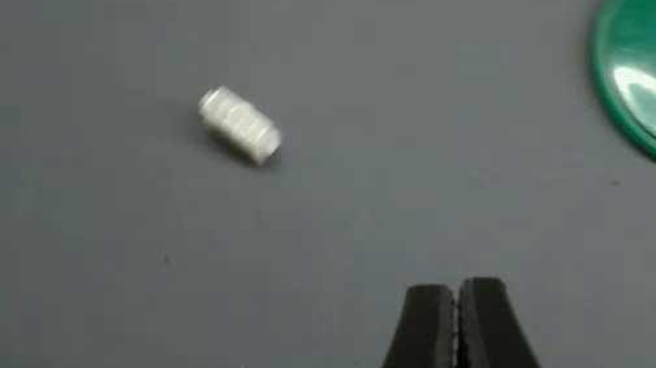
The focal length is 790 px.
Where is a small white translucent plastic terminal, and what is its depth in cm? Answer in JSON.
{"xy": [227, 113], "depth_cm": 27.7}
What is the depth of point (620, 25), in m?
0.315
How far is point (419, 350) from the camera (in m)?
0.140
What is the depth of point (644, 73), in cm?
31.0
